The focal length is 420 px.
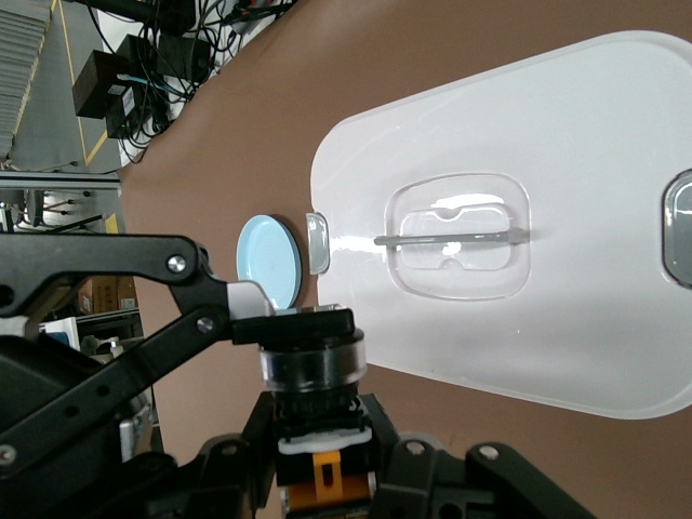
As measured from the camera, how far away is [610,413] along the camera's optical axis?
26.1 cm

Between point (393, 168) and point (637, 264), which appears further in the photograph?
point (393, 168)

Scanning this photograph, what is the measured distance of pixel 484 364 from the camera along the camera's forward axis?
1.031 feet

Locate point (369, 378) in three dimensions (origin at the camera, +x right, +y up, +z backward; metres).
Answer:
(0.028, -0.159, -0.565)

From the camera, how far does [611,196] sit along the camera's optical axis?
0.809ft

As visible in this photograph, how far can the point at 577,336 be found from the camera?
268 millimetres

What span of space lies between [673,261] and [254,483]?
0.795 ft

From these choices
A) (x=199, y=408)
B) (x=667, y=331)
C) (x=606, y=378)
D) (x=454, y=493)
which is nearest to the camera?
(x=454, y=493)

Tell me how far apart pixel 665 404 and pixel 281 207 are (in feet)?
1.895

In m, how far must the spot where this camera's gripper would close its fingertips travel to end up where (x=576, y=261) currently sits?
0.194

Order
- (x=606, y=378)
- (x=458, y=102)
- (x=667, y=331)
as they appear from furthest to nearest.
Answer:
1. (x=458, y=102)
2. (x=606, y=378)
3. (x=667, y=331)

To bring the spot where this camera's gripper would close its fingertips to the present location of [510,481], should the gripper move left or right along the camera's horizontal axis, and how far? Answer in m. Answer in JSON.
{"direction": "right", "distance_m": 0.049}

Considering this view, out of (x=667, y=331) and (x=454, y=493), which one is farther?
(x=667, y=331)

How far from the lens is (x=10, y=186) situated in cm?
116.8

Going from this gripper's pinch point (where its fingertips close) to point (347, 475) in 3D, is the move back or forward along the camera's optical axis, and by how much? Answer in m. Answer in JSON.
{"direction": "back", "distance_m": 0.042}

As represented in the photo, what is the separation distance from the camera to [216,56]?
81.5 cm

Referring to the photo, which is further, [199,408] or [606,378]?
[199,408]

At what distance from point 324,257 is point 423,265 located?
4.45 inches

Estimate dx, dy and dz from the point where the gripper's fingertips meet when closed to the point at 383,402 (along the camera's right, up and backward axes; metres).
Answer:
(0.056, -0.127, -0.388)

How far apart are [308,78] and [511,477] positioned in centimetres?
63.1

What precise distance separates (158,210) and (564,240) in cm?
102.1

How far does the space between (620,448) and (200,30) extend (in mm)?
948

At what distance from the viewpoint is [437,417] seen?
0.497 metres

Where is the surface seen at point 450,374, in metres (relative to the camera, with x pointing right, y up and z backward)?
(0.081, -0.091, -0.335)

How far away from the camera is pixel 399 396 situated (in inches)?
21.12

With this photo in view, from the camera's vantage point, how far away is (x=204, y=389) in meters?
0.968

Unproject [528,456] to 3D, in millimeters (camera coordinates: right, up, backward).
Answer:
(176, -192, -407)
